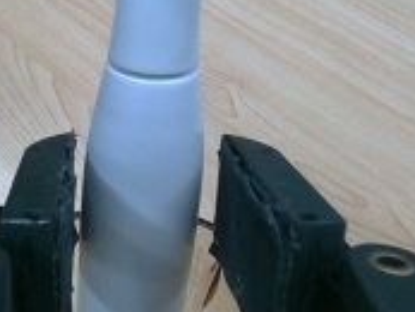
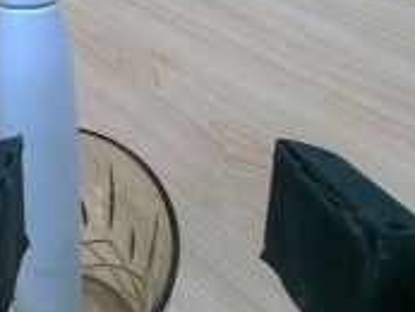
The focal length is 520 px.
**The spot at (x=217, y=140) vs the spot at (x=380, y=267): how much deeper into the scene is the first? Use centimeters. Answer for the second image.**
21.6 centimeters.

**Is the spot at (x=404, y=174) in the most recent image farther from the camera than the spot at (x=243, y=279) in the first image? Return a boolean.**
True

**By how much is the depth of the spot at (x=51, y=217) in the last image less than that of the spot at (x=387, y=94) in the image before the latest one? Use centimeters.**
15.6 centimeters.

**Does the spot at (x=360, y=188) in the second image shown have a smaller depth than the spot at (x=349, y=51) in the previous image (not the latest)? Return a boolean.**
True

